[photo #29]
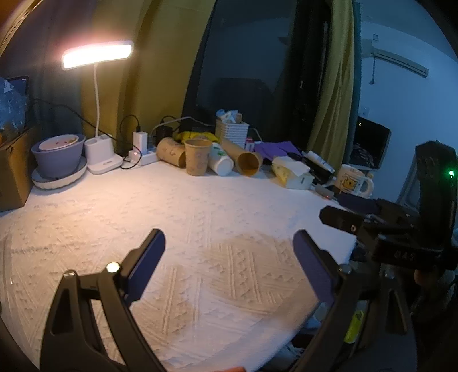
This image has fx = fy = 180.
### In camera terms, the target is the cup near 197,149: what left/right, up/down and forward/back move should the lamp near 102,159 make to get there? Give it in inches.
Right 10.8 inches, up 0.6 inches, forward 0.6 inches

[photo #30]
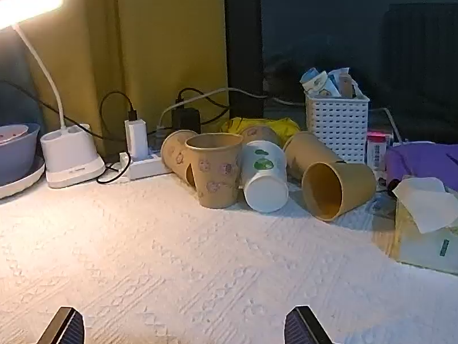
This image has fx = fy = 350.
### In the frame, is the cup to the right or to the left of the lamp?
Right

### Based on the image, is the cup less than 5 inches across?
Yes

